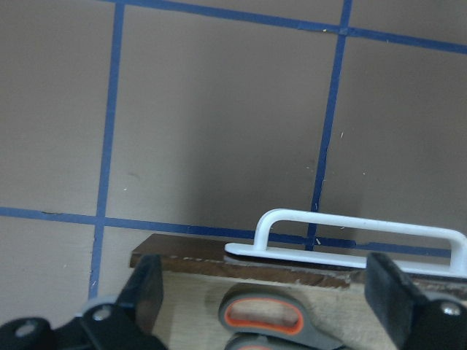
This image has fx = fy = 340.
Q1. The gripper tips — how far from the handle near x=456, y=269?
A1. 189mm.

